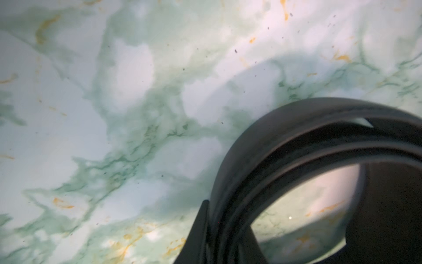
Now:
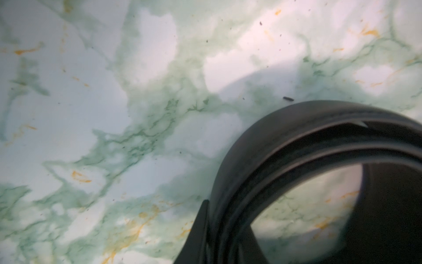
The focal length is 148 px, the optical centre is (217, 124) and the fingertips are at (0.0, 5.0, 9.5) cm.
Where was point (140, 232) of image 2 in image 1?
[126, 253]
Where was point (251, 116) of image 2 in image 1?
[230, 139]
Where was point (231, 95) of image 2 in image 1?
[209, 120]
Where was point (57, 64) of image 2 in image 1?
[32, 94]
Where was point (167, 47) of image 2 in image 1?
[143, 75]
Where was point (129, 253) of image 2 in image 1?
out of view
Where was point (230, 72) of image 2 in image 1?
[208, 97]
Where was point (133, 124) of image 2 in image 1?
[113, 150]
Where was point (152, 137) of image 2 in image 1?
[133, 162]
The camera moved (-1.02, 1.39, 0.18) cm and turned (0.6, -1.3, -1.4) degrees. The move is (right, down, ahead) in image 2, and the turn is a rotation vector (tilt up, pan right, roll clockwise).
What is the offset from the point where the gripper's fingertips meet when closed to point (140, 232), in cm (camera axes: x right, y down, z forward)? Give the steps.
In image 1: (126, 253)
Lens distortion: small, but non-square pixels can throw off triangulation
Depth by eye ≈ 10.2 cm
Right of the camera ≈ -5.4 cm
Down from the camera ≈ 7.0 cm
Offset = (right, down, depth) - fingertips = (-5.4, 7.0, 10.2) - (0.0, 5.0, 9.5) = (-5.4, 2.0, 0.7) cm
Between the fingers? no
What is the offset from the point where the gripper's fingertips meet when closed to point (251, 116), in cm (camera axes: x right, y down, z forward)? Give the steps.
In image 1: (230, 139)
Lens distortion: small
Corrected for the turn = (230, 139) rotated by (-0.6, 1.3, 1.4) degrees = (233, 141)
Disparity in y = 141 - 116 = 25 px
Pixels from centre = 141 - 124 = 17 px
Depth = (focal length × move down - pixels from centre × move ahead) / disparity = (148 × 1.39 - 17 × 0.18) / 25 = (205.72 - 3.06) / 25 = 202.66 / 25 = 8.1 cm
Right of the camera = (x - centre x) × depth / focal length = (251 - 217) × 8.1 / 148 = 1.9 cm
Down from the camera = (y - centre y) × depth / focal length = (116 - 124) × 8.1 / 148 = -0.4 cm
Offset = (right, down, depth) - fingertips = (1.9, -0.4, 8.1) - (0.0, 5.0, 9.5) = (1.9, -5.4, -1.4) cm
Between the fingers? no
